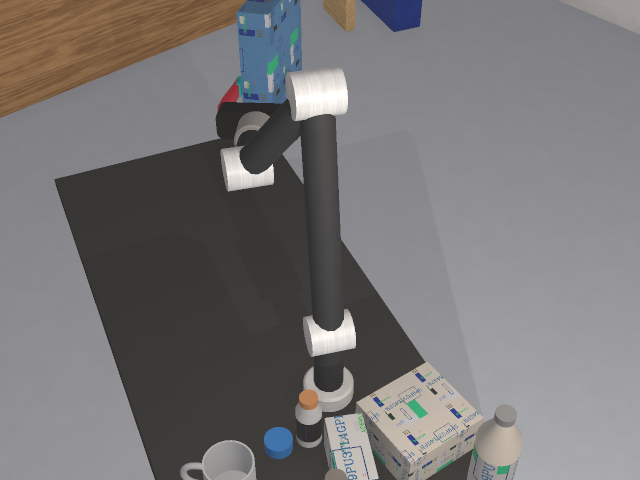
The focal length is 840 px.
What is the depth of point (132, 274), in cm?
165.8
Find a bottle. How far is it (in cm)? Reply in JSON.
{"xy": [308, 419], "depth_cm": 131.3}
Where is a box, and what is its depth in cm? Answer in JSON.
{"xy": [419, 424], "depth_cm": 130.4}
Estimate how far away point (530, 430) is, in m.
2.166
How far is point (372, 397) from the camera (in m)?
1.342
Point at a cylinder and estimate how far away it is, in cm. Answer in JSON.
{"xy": [278, 443], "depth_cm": 134.3}
